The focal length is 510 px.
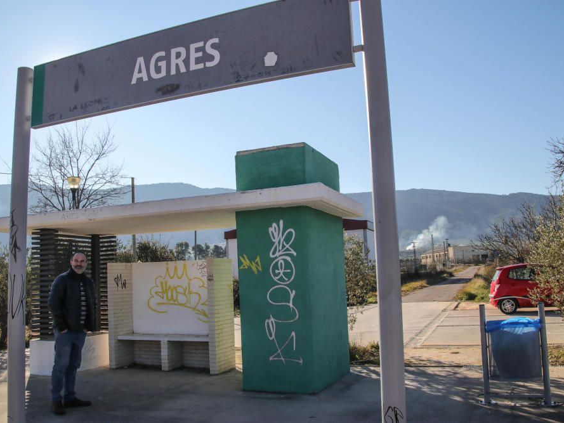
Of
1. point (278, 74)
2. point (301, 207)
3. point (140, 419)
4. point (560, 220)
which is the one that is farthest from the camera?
point (560, 220)

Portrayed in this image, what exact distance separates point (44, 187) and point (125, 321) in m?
15.4

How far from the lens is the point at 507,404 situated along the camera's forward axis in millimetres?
5948

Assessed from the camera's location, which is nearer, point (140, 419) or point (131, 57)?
point (131, 57)

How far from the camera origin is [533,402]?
5954mm

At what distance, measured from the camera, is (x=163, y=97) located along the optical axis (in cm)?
439

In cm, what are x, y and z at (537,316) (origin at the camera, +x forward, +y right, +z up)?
(1592, 794, -326)

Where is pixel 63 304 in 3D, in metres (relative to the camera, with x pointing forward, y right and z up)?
(6.26, -2.69, -1.14)

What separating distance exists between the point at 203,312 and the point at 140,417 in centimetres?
309

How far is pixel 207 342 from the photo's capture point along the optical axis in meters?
8.96

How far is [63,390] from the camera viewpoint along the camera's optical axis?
268 inches

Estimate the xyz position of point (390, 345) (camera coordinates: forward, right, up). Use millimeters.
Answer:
(3182, 676, -834)

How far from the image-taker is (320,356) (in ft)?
23.3

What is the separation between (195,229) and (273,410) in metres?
5.34

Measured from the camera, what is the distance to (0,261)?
1317 cm

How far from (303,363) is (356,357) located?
301cm

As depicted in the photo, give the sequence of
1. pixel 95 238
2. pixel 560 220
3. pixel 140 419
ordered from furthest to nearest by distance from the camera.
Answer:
1. pixel 95 238
2. pixel 560 220
3. pixel 140 419

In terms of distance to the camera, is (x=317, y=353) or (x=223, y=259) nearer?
(x=317, y=353)

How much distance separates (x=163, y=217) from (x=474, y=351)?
22.0ft

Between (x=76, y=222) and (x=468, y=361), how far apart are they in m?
7.19

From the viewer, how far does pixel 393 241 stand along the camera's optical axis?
3.21 m

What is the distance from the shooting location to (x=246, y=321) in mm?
7309
